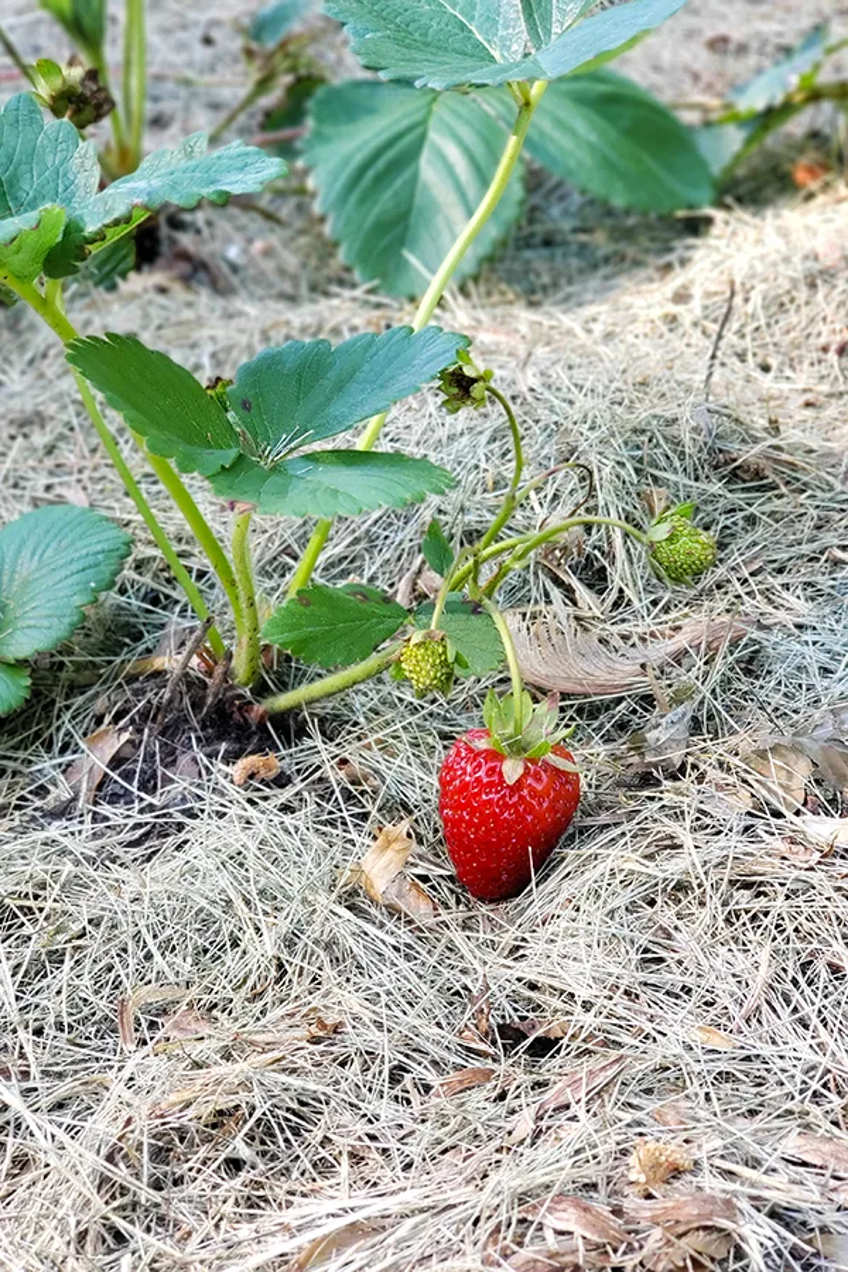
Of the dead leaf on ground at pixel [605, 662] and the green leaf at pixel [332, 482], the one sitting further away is the dead leaf on ground.
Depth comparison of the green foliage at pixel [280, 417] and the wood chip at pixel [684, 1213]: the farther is the green foliage.
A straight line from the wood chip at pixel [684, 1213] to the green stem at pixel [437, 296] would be 8 inches long.
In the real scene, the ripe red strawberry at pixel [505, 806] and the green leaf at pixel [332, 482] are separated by 3 inches, point to point.
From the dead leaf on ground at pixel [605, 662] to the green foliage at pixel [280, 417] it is 4 inches.
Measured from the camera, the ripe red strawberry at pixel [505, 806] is 14 inches away.
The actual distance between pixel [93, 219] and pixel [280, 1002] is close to 7 inches.
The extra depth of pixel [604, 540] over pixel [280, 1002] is 3 inches.
